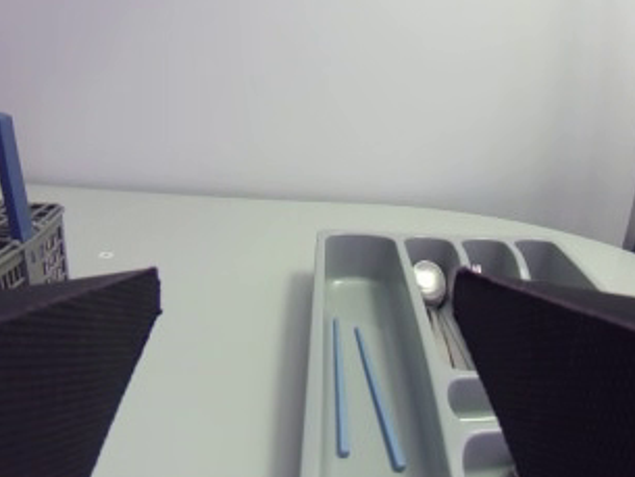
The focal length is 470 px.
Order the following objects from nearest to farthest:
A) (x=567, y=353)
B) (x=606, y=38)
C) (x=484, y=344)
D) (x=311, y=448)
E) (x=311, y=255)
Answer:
(x=567, y=353) → (x=484, y=344) → (x=311, y=448) → (x=311, y=255) → (x=606, y=38)

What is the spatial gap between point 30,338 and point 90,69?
806 millimetres

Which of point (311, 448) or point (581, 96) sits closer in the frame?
point (311, 448)

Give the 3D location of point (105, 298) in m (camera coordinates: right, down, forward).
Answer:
(-0.037, 0.012, 0.078)

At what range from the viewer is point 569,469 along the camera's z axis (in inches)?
2.46

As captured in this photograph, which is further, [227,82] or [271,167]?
[271,167]

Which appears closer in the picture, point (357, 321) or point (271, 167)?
point (357, 321)

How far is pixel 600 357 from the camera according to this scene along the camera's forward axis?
0.06m

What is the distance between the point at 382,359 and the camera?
400 millimetres

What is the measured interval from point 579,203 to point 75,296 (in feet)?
3.15

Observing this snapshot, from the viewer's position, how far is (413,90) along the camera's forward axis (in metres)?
0.75

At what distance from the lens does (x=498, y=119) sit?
77.7 cm

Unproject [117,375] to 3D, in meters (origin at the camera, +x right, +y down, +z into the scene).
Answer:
(-0.038, 0.028, 0.084)

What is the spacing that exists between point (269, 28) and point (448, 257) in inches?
18.35

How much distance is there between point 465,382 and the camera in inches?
12.03

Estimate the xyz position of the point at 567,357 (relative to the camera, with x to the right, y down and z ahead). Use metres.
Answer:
(0.039, 0.020, 0.065)

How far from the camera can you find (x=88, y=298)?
0.237ft

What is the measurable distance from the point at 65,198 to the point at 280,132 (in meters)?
0.39

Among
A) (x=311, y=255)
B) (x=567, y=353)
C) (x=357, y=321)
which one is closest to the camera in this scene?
(x=567, y=353)

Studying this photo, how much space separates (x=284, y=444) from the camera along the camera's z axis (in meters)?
0.30

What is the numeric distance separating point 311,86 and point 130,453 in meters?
0.62

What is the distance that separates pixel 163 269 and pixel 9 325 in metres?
0.50

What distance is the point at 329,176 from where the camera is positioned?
806mm
